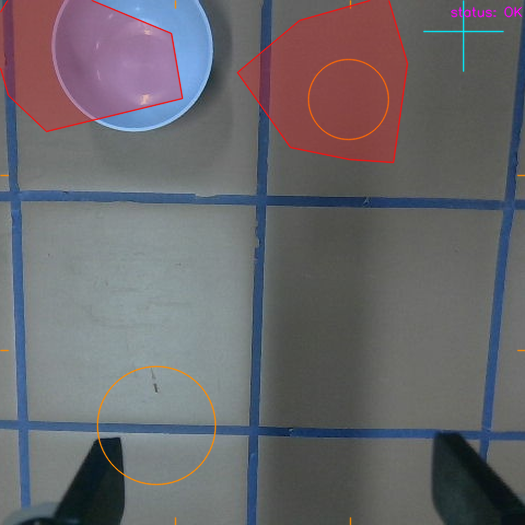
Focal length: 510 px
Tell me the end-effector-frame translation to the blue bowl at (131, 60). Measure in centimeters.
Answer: Left 11.1 cm, up 21.0 cm and forward 33.6 cm.
